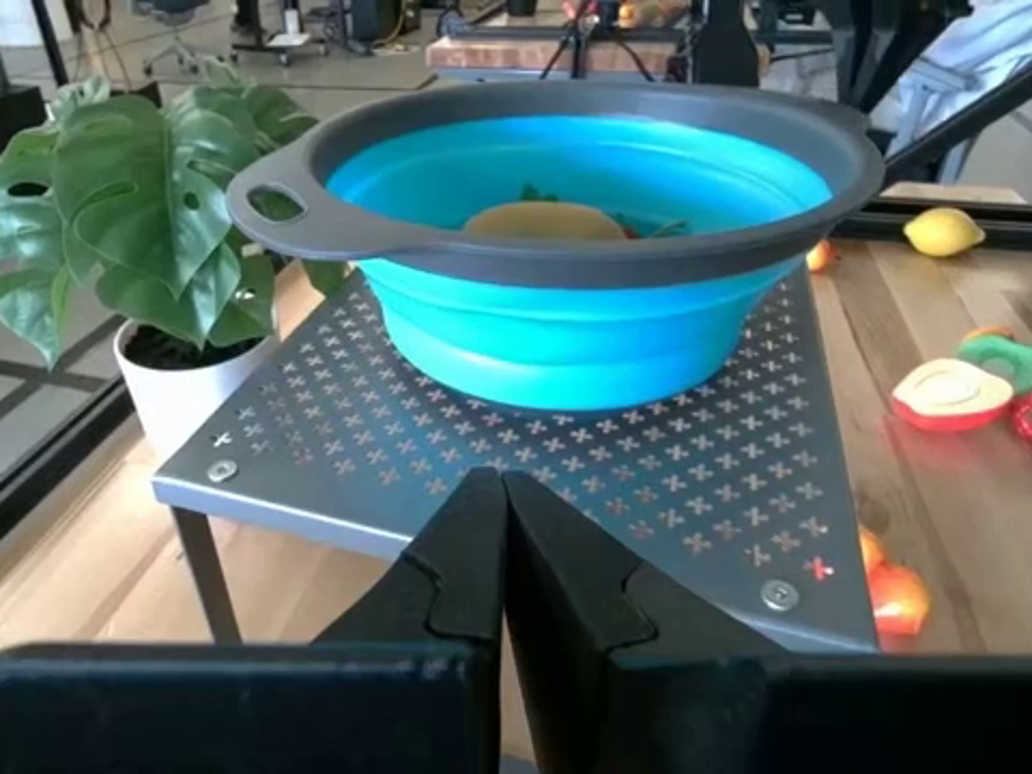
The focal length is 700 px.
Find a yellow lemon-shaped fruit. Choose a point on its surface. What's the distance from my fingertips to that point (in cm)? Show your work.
Where the fingertips would meet: at (499, 515), depth ≈ 11.0 cm
Yellow lemon-shaped fruit: at (942, 233), depth ≈ 63.3 cm
Ahead = object depth - fingertip depth = 63.3 - 11.0 = 52.3 cm
Right of the fingertips ≈ 45.7 cm
Down from the fingertips ≈ -16.6 cm
Straight-line distance = √(ahead² + right² + down²) = √(52.3² + 45.7² + (-16.6)²) = 71.4 cm
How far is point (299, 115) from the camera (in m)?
0.350
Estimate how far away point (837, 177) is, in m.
0.226
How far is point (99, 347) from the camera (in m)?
2.153
